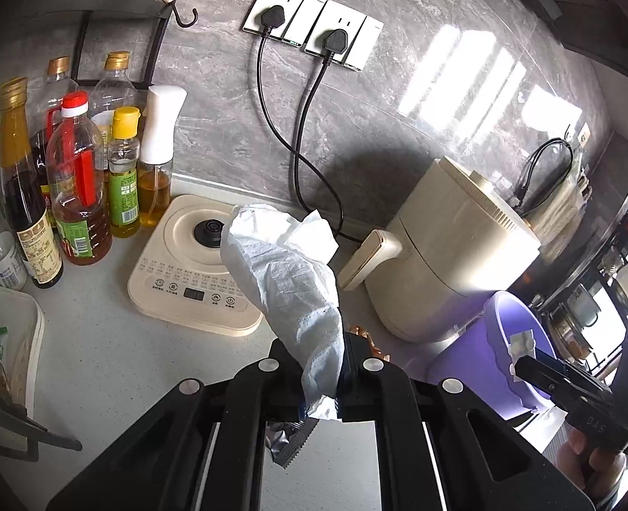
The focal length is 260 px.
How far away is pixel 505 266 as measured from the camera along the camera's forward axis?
27.1 cm

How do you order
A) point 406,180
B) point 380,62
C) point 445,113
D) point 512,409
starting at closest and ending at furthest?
1. point 512,409
2. point 380,62
3. point 445,113
4. point 406,180

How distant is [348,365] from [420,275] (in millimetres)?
277

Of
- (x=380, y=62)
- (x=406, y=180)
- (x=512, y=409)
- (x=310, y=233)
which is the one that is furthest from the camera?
(x=406, y=180)

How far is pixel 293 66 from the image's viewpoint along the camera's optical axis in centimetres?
28.6

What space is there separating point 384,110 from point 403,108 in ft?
0.107

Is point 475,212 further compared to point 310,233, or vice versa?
point 475,212

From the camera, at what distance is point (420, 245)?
1.083 ft

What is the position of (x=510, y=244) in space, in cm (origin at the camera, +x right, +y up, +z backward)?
(23.9, 1.3, -24.7)

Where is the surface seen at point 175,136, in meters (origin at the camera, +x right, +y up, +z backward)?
(-0.217, 0.183, -0.328)

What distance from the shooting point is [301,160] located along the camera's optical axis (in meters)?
0.395

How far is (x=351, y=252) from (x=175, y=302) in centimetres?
34.4

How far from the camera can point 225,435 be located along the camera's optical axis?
50 mm

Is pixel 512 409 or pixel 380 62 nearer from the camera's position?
pixel 512 409

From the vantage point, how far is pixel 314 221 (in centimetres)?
12.5

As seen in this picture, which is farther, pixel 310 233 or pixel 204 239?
pixel 204 239

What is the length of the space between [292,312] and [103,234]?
31.7cm

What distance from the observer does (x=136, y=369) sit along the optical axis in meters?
0.204

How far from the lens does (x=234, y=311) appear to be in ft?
0.924

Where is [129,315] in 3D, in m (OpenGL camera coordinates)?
(-0.216, -0.071, -0.240)

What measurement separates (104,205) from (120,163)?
56 mm

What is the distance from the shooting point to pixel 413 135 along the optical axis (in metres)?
0.379

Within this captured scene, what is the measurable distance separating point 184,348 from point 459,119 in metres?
0.539
